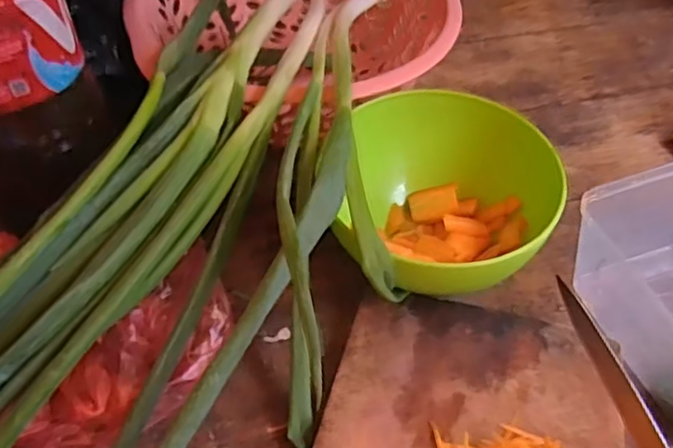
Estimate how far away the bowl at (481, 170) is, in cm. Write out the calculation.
Endpoints: (363, 188), (568, 188)
Real size ≈ 14.0 cm
Apparent size = 568 - 363 = 205 px
Focal length ≈ 640 px
Distance = focal length · real size / apparent size = 640 · 14.0 / 205 = 43.7 cm
